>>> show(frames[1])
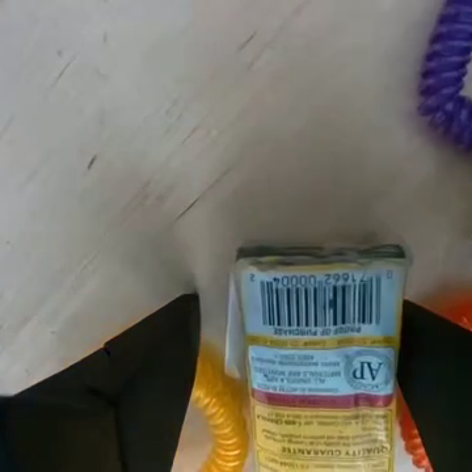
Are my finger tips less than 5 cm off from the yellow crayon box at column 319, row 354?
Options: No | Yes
Yes
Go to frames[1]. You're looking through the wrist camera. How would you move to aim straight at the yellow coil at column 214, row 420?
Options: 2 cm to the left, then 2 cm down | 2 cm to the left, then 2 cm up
2 cm to the left, then 2 cm down
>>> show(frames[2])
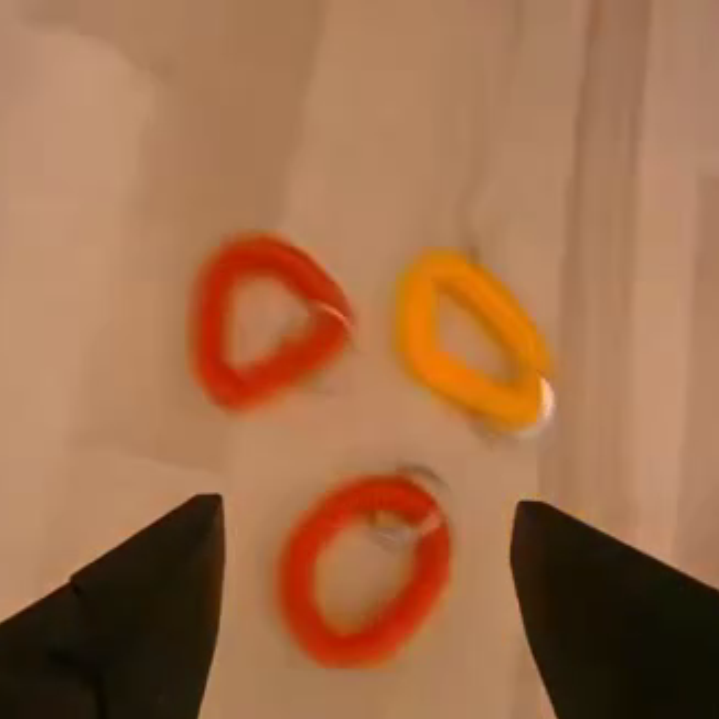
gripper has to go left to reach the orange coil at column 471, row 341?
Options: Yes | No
No
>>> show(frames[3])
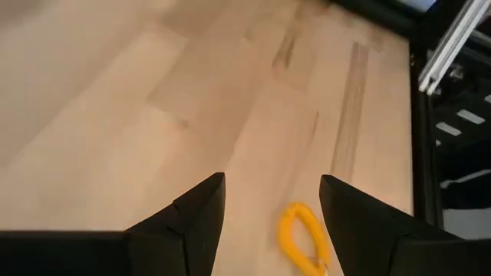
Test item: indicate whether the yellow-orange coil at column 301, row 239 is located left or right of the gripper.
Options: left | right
right
